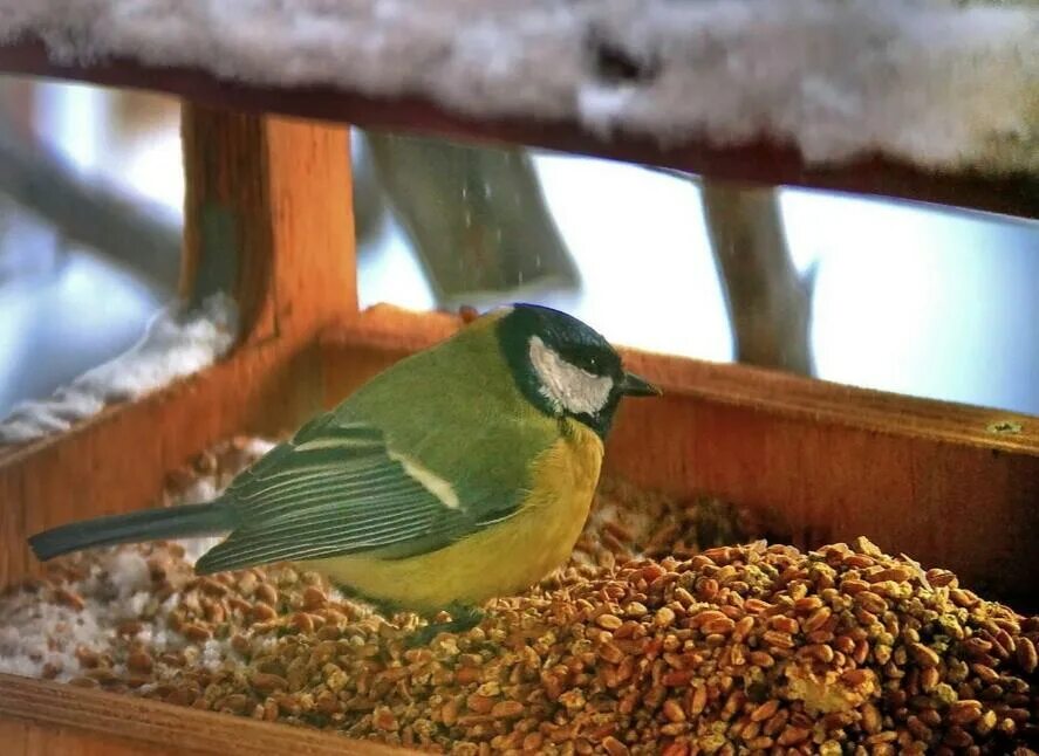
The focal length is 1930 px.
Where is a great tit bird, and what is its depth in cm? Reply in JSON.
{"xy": [423, 473], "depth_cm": 38.9}
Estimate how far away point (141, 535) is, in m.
0.42
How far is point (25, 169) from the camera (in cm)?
44.8
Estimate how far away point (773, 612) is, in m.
0.39
